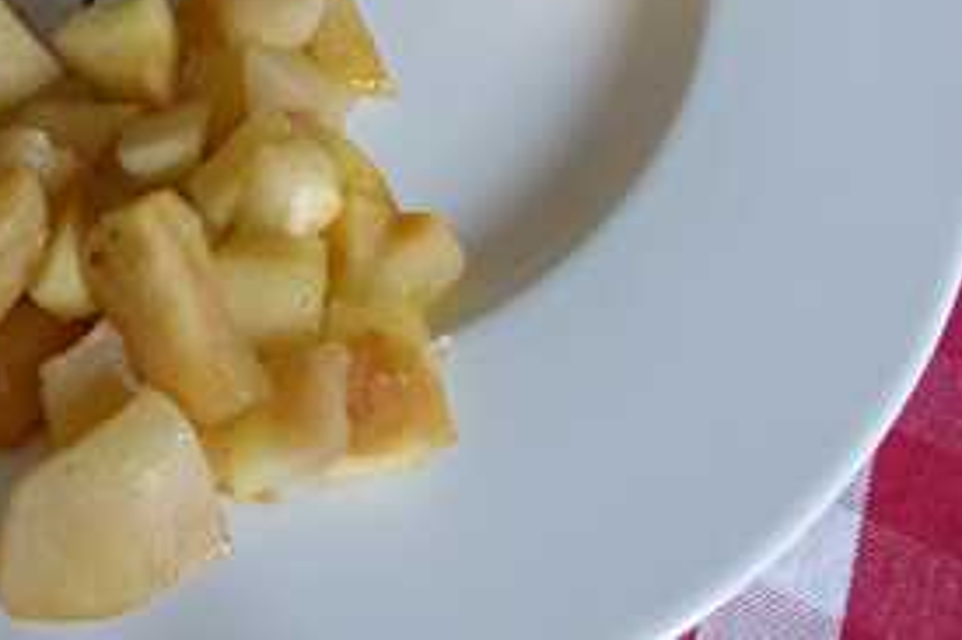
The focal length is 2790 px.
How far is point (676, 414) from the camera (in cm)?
39.5
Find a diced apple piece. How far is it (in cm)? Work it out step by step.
Position in the image: (110, 519)
Opposite edges: (5, 606), (197, 442)
Size in the image = √((197 - 5)² + (606 - 442)²) = 253 px
True size ≈ 3.4 cm
Depth = focal length · true size / size in the image = 2790 · 3.4 / 253 = 37.5 cm
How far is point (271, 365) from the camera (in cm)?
39.1
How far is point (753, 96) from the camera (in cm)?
43.4
